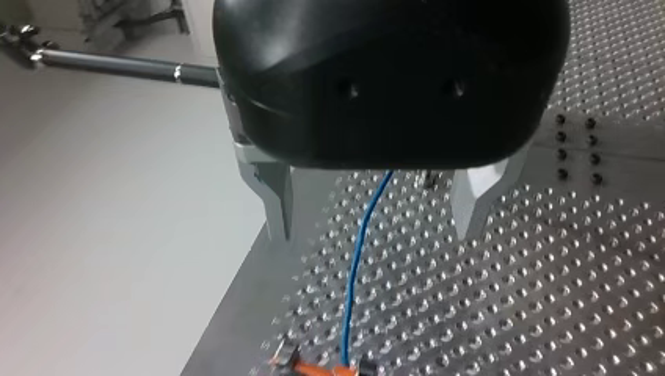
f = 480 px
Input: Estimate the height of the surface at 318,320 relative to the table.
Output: about 0.000m
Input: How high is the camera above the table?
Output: about 0.311m
